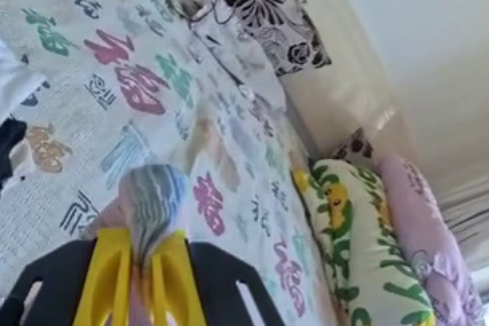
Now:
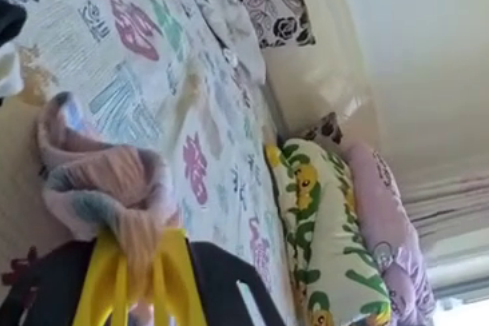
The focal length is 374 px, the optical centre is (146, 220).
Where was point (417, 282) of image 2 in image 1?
[460, 287]
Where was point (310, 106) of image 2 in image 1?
[339, 124]
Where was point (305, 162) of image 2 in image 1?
[335, 181]
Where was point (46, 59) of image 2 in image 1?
[59, 134]
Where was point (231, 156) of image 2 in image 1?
[251, 188]
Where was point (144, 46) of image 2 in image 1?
[151, 102]
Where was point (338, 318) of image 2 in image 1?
out of view
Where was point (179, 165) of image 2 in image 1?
[191, 203]
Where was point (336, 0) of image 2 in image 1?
[345, 18]
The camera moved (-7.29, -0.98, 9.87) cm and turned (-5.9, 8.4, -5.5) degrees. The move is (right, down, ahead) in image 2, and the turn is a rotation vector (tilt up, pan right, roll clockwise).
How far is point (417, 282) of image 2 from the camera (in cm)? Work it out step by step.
Same point in image 1: (460, 287)
Lens distortion: too large to triangulate
Depth by eye ≈ 146.5 cm
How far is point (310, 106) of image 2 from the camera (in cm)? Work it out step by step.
Same point in image 1: (339, 124)
Lens distortion: too large to triangulate
Depth by eye ≈ 227.0 cm
